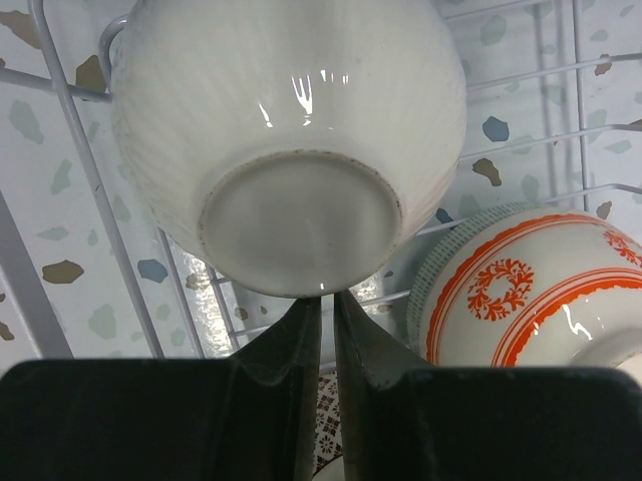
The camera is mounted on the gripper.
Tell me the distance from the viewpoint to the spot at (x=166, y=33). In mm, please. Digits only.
88

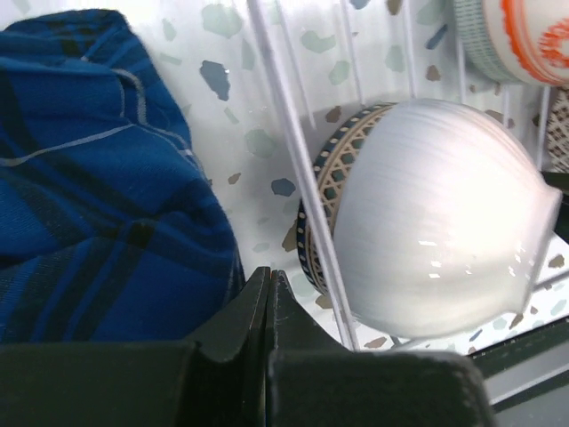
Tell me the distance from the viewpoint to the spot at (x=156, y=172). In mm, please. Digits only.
121

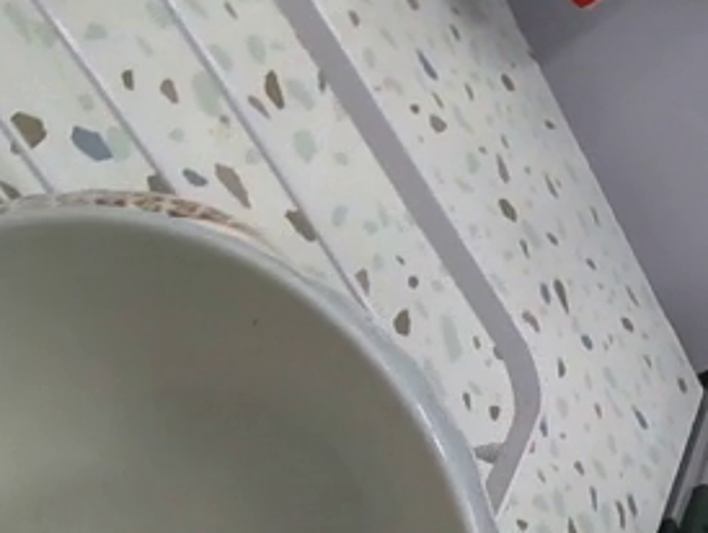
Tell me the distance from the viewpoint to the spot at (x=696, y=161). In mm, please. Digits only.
828

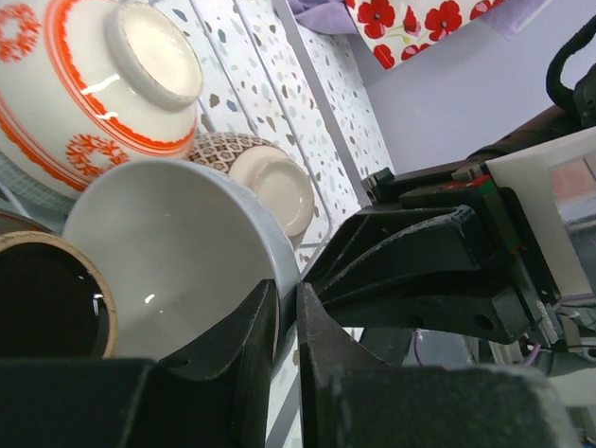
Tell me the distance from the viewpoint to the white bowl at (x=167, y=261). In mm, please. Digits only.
176

